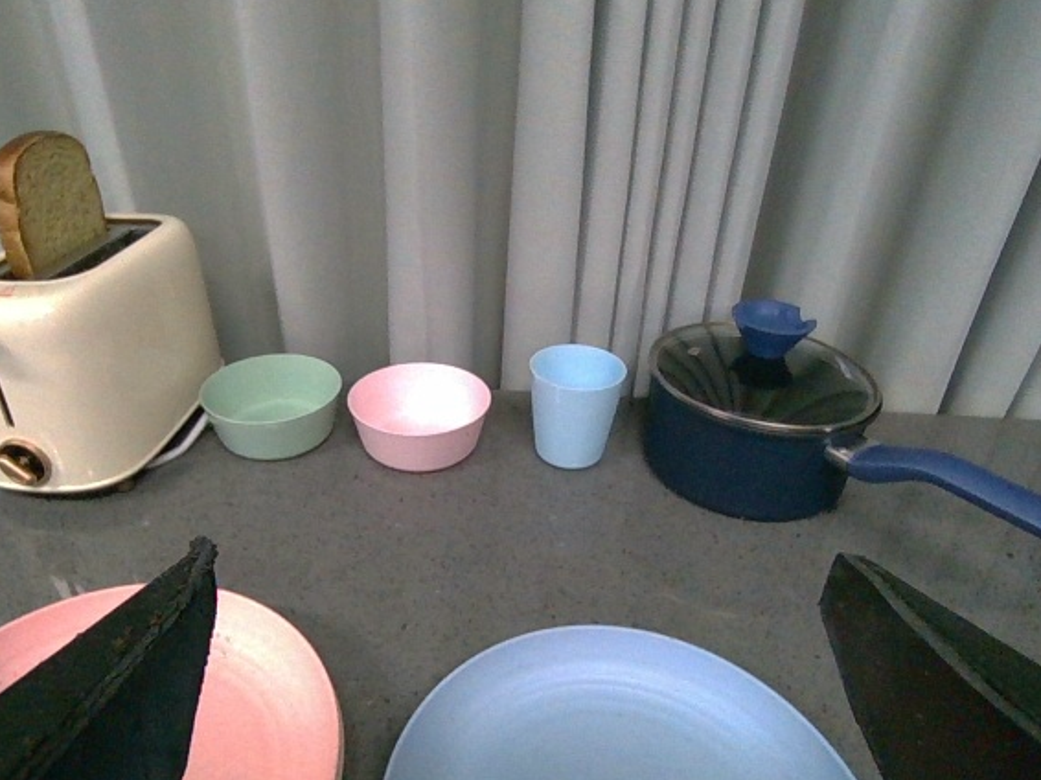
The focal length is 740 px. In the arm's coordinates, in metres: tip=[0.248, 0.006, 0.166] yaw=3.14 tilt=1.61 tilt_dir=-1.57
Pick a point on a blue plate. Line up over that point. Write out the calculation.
Blue plate: pixel (629, 753)
Where the gripper would land: below the picture
Error right in the picture ≈ 0.075 m
Error up in the picture ≈ 0.171 m
Picture right, in the arm's axes = (cos(yaw), sin(yaw)) = (cos(3.14), sin(3.14)) = (-1.000, 0.002)
Picture up, in the arm's axes = (-sin(yaw), cos(yaw)) = (-0.002, -1.000)
Move = error right · picture right + error up · picture up = 0.075 · (-1.000, 0.002) + 0.171 · (-0.002, -1.000) = (-0.075, -0.171) m
Target = tip + move = (0.248, 0.006) + (-0.075, -0.171) = (0.173, -0.165) m
Distance to move = √((-0.075)² + (-0.171)²) = 0.187 m
Lined up before moving (within 0.02 m)? 0.187 ≥ 0.02, so no
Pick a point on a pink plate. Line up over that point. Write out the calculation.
Pink plate: pixel (260, 696)
Where the gripper would land: below the picture
Error right in the picture ≈ -0.120 m
Error up in the picture ≈ 0.197 m
Picture right, in the arm's axes = (cos(yaw), sin(yaw)) = (cos(3.14), sin(3.14)) = (-1.000, 0.002)
Picture up, in the arm's axes = (-sin(yaw), cos(yaw)) = (-0.002, -1.000)
Move = error right · picture right + error up · picture up = -0.120 · (-1.000, 0.002) + 0.197 · (-0.002, -1.000) = (0.120, -0.197) m
Target = tip + move = (0.248, 0.006) + (0.120, -0.197) = (0.368, -0.191) m
Distance to move = √(0.120² + (-0.197)²) = 0.231 m
Lined up before moving (within 0.02 m)? 0.231 ≥ 0.02, so no
